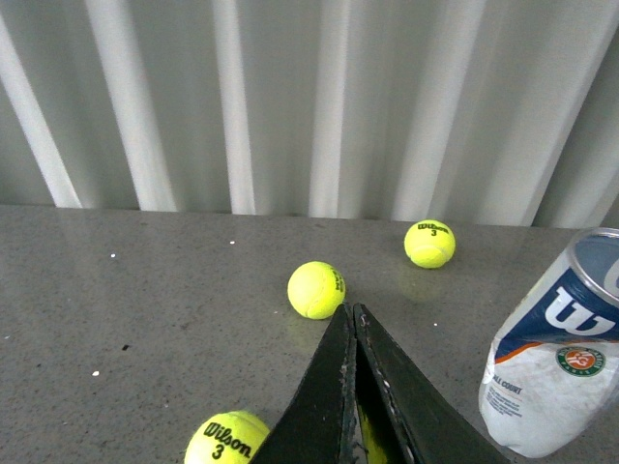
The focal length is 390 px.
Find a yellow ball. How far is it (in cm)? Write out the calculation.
Pixel: (316, 287)
Opposite edges: (296, 310), (336, 270)
Size in pixels = sqrt((336 - 296)^2 + (310 - 270)^2) = 57 px
True size ≈ 6.4 cm
Depth = focal length * true size / size in pixels = 390 * 6.4 / 57 = 43.8 cm
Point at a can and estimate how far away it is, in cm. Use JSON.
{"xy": [551, 377], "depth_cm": 29.0}
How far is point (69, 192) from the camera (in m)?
0.626
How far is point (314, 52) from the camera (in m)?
0.524
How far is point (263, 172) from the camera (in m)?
0.614
